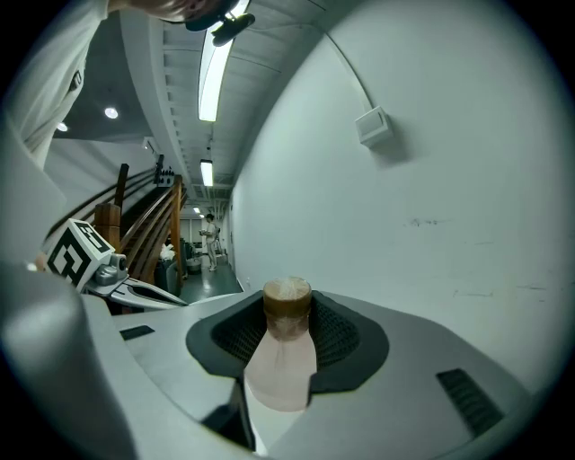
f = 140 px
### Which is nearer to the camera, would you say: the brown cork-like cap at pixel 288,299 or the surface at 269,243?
The closer one is the brown cork-like cap at pixel 288,299.

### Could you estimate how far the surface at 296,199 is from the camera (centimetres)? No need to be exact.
Roughly 72 cm from the viewpoint.

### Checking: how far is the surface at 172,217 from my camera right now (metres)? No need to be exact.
Depth: 2.56 m.

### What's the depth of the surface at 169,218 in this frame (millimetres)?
About 2459 mm from the camera.

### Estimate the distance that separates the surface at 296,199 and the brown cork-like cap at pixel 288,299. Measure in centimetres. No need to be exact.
About 67 cm, straight-line.

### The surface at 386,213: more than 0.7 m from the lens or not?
no

